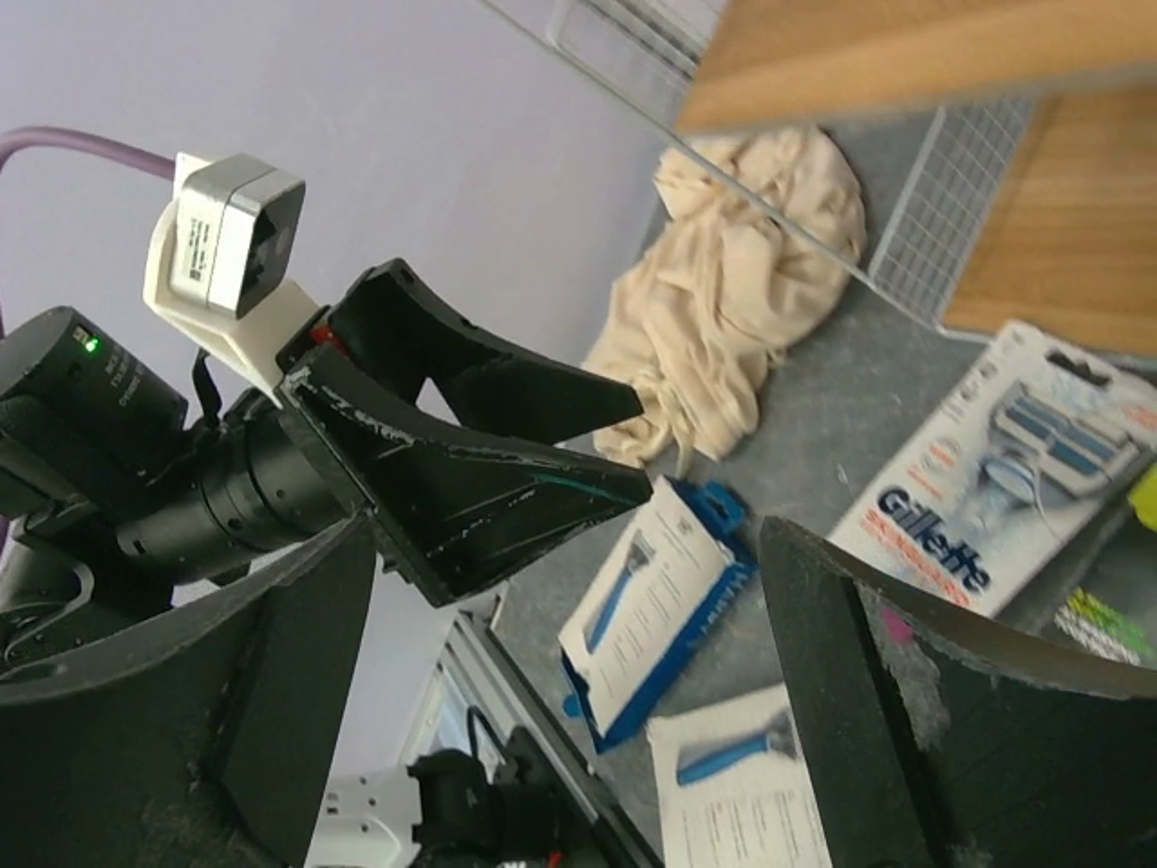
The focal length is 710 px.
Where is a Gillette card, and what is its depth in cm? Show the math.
Location: (1045, 429)
Edge pixels: (934, 414), (1074, 534)
Apparent span = sqrt((1074 - 934)^2 + (534 - 414)^2) = 184 px
Actual span: about 10.2 cm
Distance = focal length * actual span / apparent span = 710 * 10.2 / 184 = 39.4 cm
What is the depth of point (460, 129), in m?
0.740
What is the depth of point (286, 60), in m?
0.652
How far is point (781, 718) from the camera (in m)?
0.435
